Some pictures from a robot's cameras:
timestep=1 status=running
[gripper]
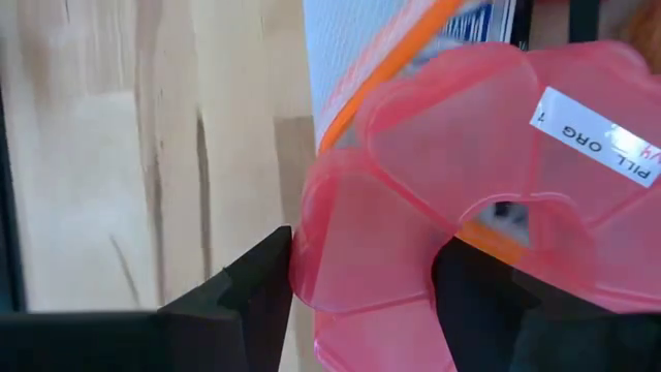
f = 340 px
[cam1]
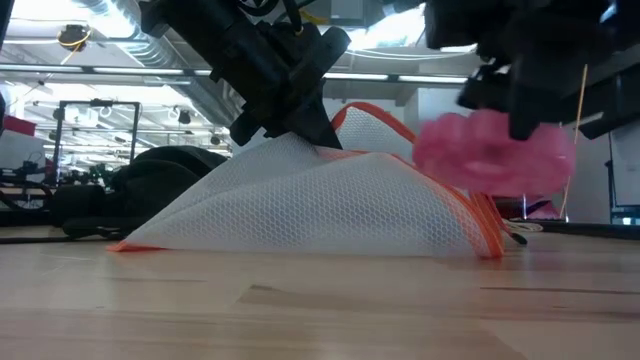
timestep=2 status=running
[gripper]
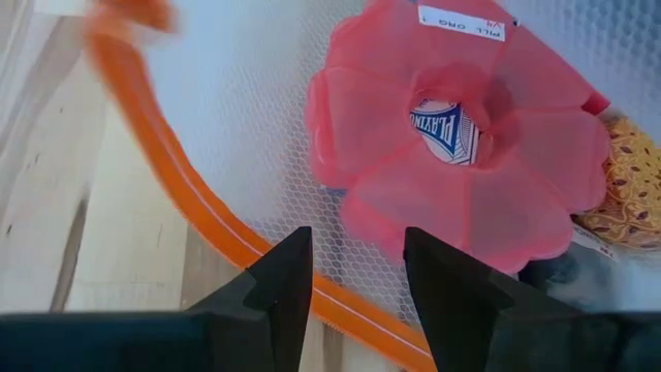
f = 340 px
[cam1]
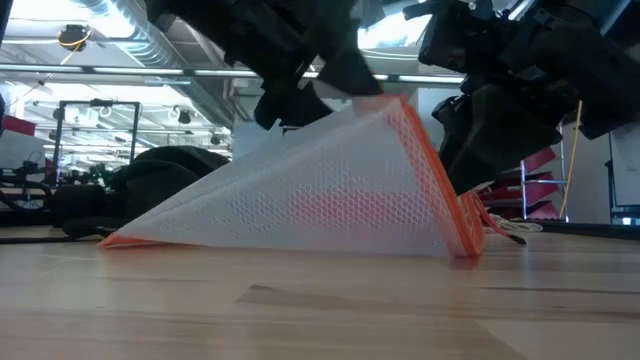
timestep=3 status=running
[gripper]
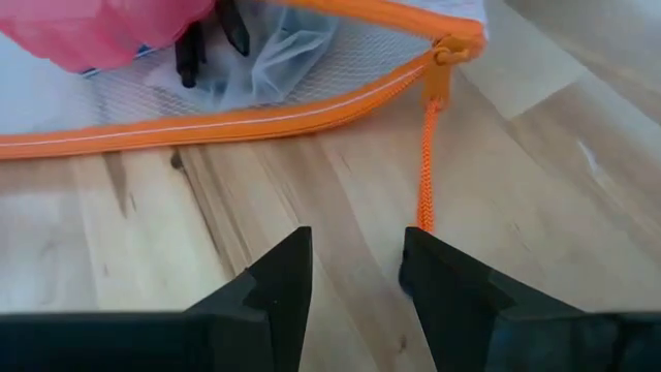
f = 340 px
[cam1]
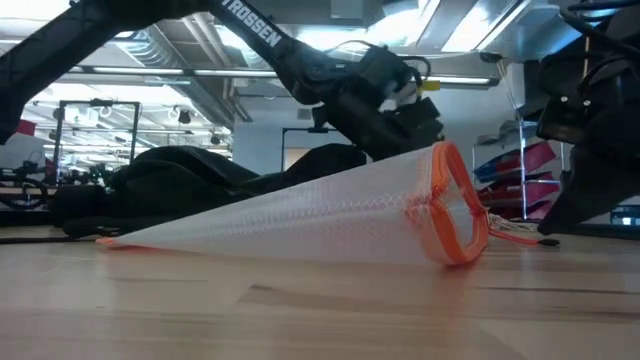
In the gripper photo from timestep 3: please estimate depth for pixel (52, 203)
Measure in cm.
16.1 centimetres.
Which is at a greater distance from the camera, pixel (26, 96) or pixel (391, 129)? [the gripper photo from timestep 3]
Looks like pixel (26, 96).
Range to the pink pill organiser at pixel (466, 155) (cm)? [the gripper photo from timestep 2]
Its depth is about 16.4 centimetres.
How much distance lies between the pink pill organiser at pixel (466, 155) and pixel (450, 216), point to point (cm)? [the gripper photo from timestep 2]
It's about 4.6 centimetres.
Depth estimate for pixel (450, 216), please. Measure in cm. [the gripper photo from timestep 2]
It's 13.2 centimetres away.
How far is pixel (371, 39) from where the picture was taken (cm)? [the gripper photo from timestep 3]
Somewhere near 16.3 centimetres.
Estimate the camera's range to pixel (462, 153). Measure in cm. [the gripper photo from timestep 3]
Estimated at 13.4 centimetres.
